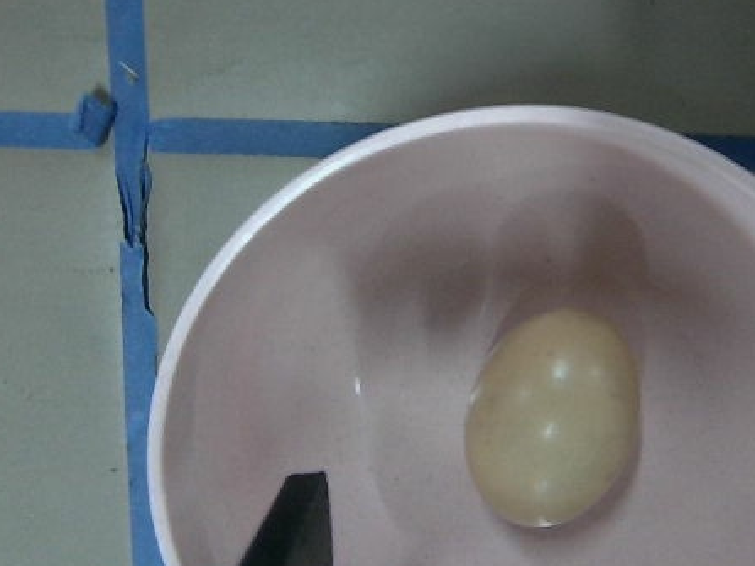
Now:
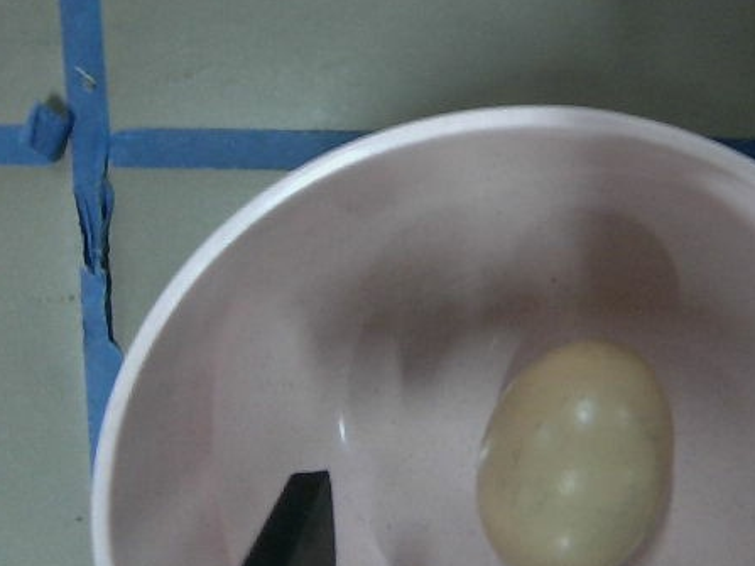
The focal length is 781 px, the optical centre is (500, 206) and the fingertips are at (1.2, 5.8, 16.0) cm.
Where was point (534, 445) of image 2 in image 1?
[515, 399]
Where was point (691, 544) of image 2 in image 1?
[661, 493]
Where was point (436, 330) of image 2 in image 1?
[440, 300]
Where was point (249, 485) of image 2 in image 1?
[274, 436]
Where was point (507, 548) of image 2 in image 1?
[490, 490]
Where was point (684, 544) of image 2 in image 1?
[655, 493]
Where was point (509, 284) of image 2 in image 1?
[504, 261]
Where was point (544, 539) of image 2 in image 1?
[523, 483]
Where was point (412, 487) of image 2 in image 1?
[413, 436]
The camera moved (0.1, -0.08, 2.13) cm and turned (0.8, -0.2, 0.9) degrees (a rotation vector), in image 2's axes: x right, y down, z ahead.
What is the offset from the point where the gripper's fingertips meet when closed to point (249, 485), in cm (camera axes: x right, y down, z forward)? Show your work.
In image 1: (274, 436)
Lens distortion: small
Corrected for the turn = (274, 436) rotated by (-0.8, 0.2, -0.9) degrees = (280, 451)
Shift in y = 451 - 485 = -34 px
Pixels from centre = 451 - 206 = 245 px
Depth = (focal length · move down - pixels from centre · move ahead) / shift = (781 · (-0.08) - 245 · 2.13) / (-34) = (-62.48 - 521.85) / (-34) = -584.33 / (-34) = 17.2 cm
Right of the camera = (x - centre x) · depth / focal length = (249 - 500) · 17.2 / 781 = -5.5 cm
Down from the camera = (y - centre y) · depth / focal length = (485 - 206) · 17.2 / 781 = 6.1 cm
Offset = (right, down, depth) - fingertips = (-5.5, 6.1, 17.2) - (1.2, 5.8, 16.0) = (-6.7, 0.3, 1.2) cm
Is that point where the fingertips would close? no
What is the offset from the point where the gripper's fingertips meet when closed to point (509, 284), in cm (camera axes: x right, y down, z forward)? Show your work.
In image 1: (504, 261)
Lens distortion: small, but the point shifts too little to triangulate reliably
Depth by eye ≈ 19.1 cm
Right of the camera = (x - centre x) · depth / focal length = (509 - 500) · 19.1 / 781 = 0.2 cm
Down from the camera = (y - centre y) · depth / focal length = (284 - 206) · 19.1 / 781 = 1.9 cm
Offset = (right, down, depth) - fingertips = (0.2, 1.9, 19.1) - (1.2, 5.8, 16.0) = (-1.0, -3.9, 3.1) cm
Is that point where the fingertips would close? no
